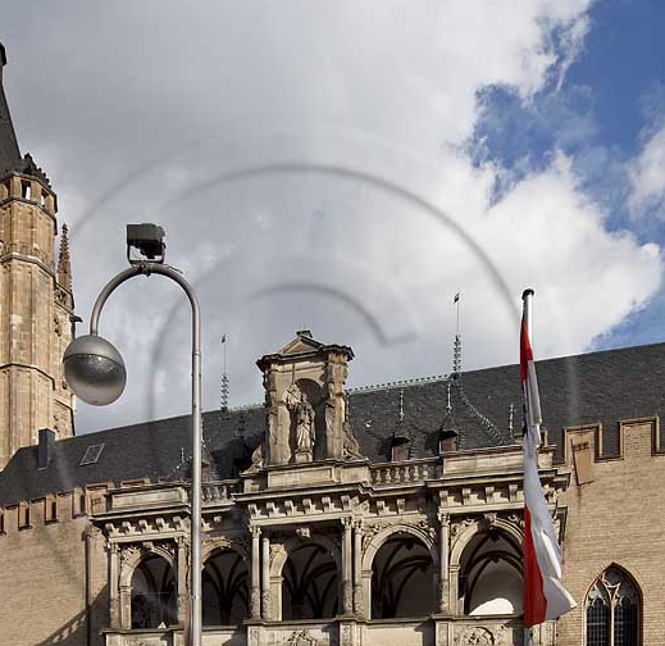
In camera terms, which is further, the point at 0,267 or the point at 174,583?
the point at 0,267

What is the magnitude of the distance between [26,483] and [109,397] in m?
42.9

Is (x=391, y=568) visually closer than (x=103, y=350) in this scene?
No

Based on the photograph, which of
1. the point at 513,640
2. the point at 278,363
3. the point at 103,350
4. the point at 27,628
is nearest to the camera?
the point at 103,350

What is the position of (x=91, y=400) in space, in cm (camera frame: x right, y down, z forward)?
(-258, 83, 1192)

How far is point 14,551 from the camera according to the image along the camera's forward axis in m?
45.0

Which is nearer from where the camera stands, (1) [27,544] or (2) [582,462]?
(2) [582,462]

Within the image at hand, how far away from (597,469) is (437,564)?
540 centimetres

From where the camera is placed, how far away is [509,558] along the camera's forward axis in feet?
114

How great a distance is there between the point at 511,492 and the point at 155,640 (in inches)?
507

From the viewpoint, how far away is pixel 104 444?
50.1 metres

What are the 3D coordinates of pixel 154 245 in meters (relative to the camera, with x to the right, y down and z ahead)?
(-2.04, -0.88, 12.87)

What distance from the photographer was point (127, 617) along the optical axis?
36893 mm

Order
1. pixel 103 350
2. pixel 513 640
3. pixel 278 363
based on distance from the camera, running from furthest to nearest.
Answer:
pixel 278 363, pixel 513 640, pixel 103 350

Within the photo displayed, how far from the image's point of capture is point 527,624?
685 inches

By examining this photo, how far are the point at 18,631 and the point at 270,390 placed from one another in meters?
16.6

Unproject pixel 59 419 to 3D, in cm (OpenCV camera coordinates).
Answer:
(-1503, 533, 6105)

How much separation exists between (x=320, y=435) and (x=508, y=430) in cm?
608

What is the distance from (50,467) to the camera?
51.9m

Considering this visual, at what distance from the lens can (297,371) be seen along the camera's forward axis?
36166 millimetres

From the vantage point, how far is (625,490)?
105 ft

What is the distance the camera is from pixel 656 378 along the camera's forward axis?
35.9 metres

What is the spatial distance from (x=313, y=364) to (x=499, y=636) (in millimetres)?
10477
